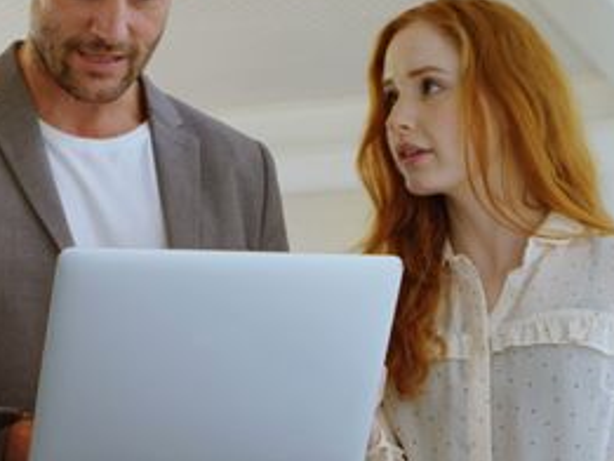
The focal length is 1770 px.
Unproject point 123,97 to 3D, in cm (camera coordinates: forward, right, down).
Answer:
(199, -21, -15)

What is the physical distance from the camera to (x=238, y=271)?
1.54m

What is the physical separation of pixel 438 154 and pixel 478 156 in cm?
5

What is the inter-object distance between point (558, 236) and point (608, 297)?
0.33 ft

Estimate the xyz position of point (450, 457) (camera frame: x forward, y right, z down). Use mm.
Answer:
(2084, 167, 265)

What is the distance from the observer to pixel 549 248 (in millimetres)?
2135

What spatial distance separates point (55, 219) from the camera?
1845 millimetres

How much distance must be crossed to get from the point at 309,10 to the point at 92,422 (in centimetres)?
383

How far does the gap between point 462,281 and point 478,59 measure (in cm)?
27

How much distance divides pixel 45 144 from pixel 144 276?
48 centimetres

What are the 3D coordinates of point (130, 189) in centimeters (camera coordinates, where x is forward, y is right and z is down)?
(194, -19, -5)

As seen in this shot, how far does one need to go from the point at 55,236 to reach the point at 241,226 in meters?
0.24

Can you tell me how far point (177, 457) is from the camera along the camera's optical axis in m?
1.56

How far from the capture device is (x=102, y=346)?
4.94 feet

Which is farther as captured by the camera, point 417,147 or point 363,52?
point 363,52

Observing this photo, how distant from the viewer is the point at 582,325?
2.05m

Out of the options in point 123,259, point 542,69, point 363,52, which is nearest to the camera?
point 123,259

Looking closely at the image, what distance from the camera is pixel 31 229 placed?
185 cm

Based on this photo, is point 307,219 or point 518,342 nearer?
point 518,342

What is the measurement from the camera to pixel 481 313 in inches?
82.7

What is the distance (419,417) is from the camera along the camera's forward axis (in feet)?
6.96

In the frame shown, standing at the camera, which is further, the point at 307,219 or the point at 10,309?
the point at 307,219

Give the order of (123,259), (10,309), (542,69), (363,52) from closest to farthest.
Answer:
(123,259), (10,309), (542,69), (363,52)
